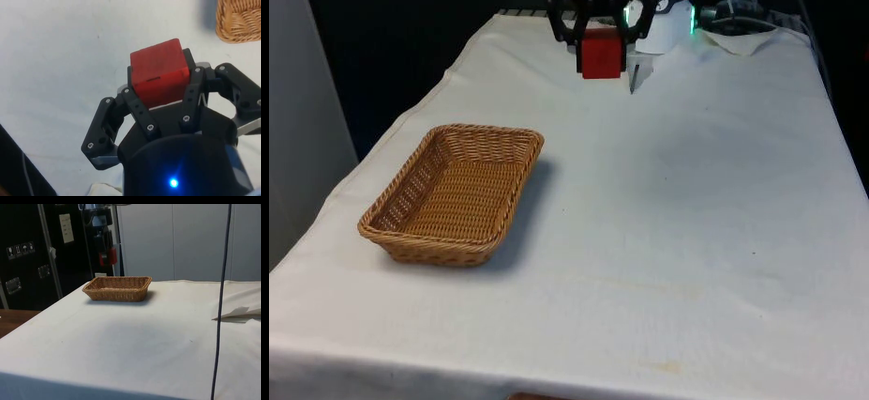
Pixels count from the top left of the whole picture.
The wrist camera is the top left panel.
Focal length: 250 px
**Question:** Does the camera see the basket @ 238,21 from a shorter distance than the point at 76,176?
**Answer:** Yes.

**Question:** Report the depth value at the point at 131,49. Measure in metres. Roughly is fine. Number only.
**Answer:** 0.48

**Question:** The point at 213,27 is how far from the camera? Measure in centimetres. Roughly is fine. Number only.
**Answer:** 45

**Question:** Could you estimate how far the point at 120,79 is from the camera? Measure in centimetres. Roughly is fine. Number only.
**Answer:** 53

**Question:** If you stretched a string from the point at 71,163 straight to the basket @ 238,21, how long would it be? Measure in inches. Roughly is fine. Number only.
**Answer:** 23

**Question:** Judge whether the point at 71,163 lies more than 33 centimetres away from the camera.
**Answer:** Yes.

